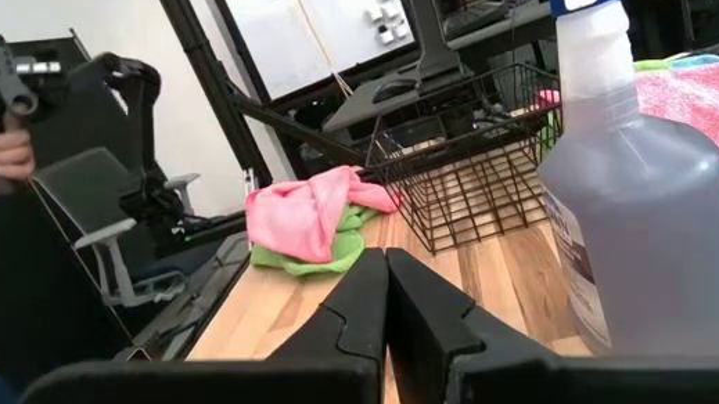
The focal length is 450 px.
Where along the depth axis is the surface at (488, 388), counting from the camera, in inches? Approximately 2.0 inches
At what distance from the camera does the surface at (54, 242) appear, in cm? Approximately 175.3 centimetres
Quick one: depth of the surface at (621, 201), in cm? Approximately 24.2 centimetres
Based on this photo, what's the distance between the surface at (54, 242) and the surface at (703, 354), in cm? Approximately 205.4 centimetres
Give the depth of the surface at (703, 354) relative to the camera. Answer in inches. Approximately 10.3 inches
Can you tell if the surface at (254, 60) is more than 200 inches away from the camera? No
